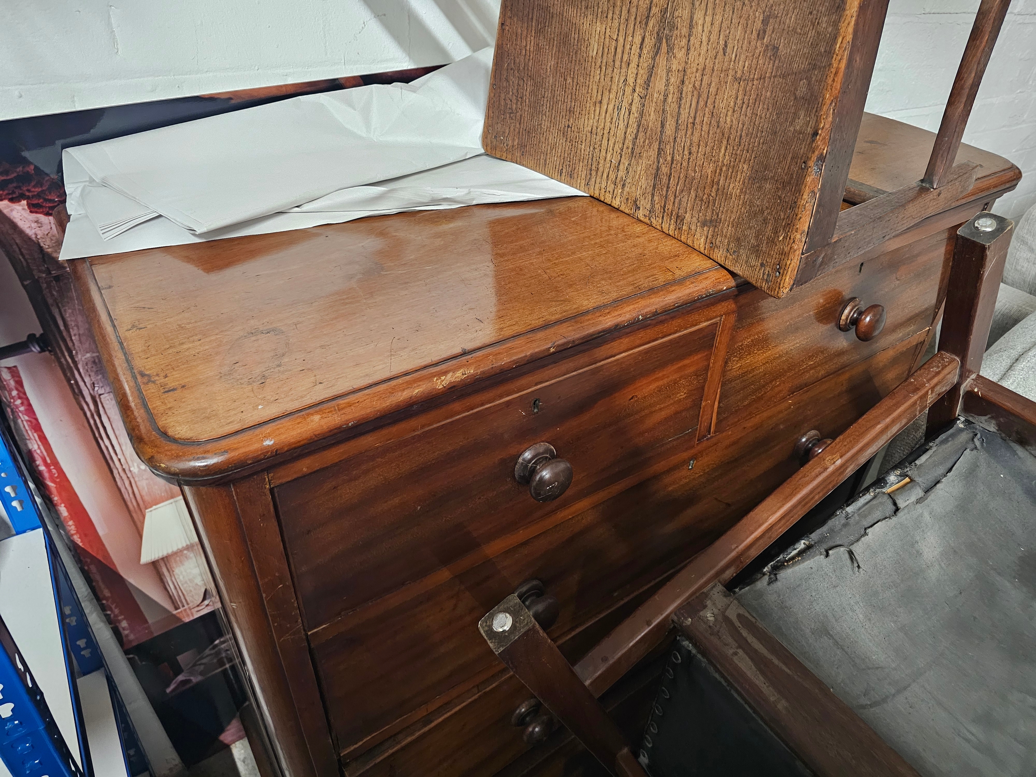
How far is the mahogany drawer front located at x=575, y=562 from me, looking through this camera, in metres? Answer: Somewhere near 1.058 metres.
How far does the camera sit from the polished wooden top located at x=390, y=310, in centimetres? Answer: I'd estimate 86.0 centimetres.
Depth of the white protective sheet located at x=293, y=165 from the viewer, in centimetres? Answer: The white protective sheet located at x=293, y=165 sits about 106.3 centimetres away.
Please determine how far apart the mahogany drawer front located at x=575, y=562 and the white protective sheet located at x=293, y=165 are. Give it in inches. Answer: About 23.1 inches, straight-line.
